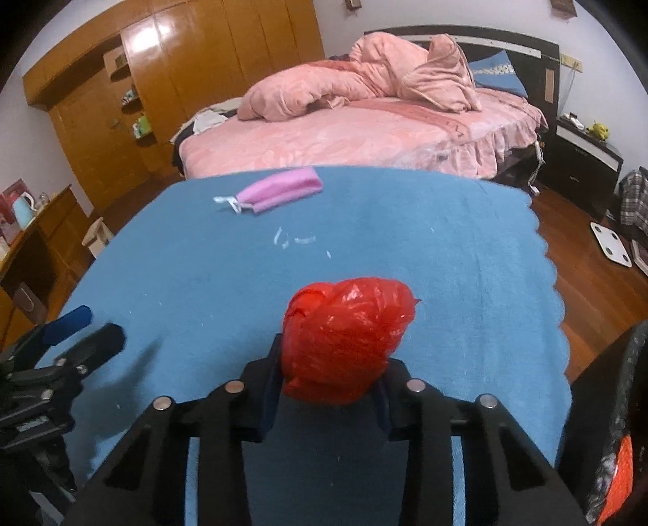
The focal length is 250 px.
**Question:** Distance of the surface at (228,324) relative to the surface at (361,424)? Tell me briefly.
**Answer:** I'd say 10.8 cm.

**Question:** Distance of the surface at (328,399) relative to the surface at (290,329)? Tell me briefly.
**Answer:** I'd say 3.2 cm.

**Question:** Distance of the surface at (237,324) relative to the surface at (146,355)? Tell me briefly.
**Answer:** I'd say 8.7 cm.

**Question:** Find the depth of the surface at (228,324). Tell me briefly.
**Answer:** Looks like 16.1 cm.

